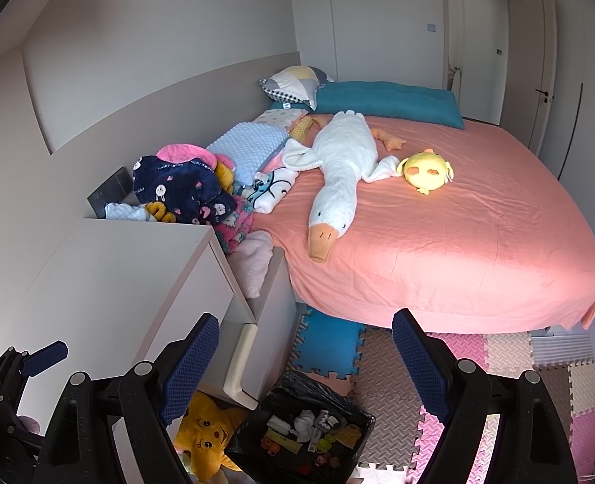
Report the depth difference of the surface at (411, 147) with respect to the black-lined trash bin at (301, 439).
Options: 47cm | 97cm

47cm

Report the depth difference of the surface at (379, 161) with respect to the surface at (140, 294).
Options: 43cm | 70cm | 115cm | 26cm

70cm

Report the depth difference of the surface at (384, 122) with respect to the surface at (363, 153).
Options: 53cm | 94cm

53cm

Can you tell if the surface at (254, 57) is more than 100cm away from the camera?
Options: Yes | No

Yes

